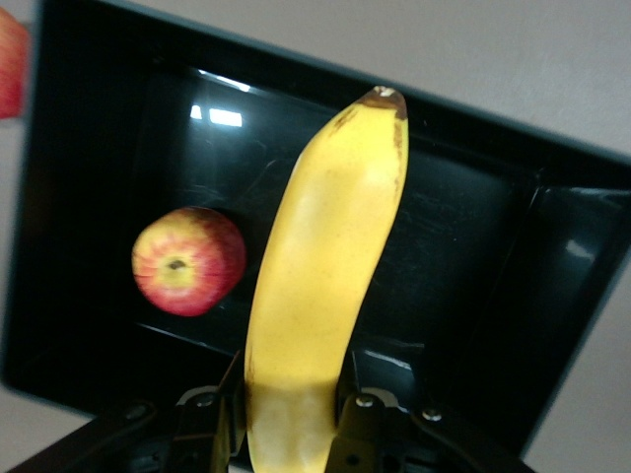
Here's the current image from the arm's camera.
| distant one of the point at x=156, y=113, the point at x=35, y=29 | the point at x=156, y=113 |
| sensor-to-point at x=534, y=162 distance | 23.9 centimetres |
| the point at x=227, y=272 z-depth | 25.2 centimetres |
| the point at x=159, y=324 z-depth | 32.9 centimetres |
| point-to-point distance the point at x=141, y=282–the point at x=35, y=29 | 15.0 centimetres |
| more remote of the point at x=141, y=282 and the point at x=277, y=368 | the point at x=141, y=282 |
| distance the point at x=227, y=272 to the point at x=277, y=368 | 13.9 centimetres |
